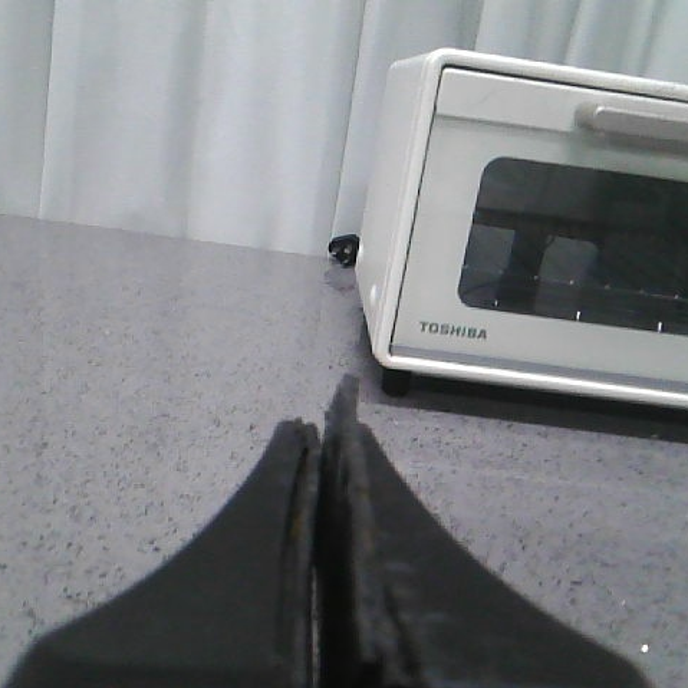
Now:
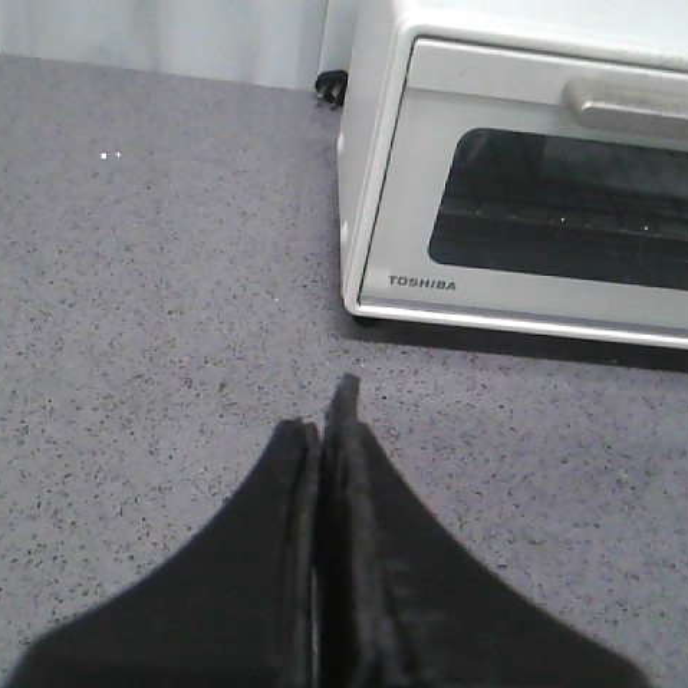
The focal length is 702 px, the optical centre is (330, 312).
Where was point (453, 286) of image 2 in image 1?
[484, 335]
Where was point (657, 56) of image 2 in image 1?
[652, 85]
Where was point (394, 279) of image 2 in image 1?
[425, 325]
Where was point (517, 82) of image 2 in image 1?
[533, 109]
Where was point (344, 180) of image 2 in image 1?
[367, 271]
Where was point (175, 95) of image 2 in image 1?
[200, 249]
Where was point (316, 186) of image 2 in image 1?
[335, 305]
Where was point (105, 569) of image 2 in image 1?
[129, 553]
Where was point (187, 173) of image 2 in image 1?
[212, 291]
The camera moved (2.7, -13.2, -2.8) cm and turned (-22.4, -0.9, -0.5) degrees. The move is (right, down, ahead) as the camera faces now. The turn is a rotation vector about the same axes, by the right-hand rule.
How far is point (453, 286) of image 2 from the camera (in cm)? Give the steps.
Match in image 1: (484, 335)
Lens distortion: small
Without the rotation = (484, 335) rotated by (22.4, 0.9, 0.5) degrees = (508, 50)
Parallax in y = 50 − 286 = -236 px
Pixels from centre = 50 − 312 = -262 px
Depth = (focal length × move down − pixels from centre × move ahead) / parallax = (702 × (-13.2) − (-262) × (-2.8)) / (-236) = (-9266.4 − 733.6) / (-236) = -10000 / (-236) = 42.4 cm
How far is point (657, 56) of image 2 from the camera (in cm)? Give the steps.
Match in image 1: (652, 85)
Lens distortion: small
Without the rotation = (652, 85) rotated by (22.4, 0.9, 0.5) degrees = (752, -284)
Parallax in y = -284 − 56 = -340 px
Pixels from centre = -284 − 312 = -596 px
Depth = (focal length × move down − pixels from centre × move ahead) / parallax = (702 × (-13.2) − (-596) × (-2.8)) / (-340) = (-9266.4 − 1668.8) / (-340) = -10935.2 / (-340) = 32.2 cm
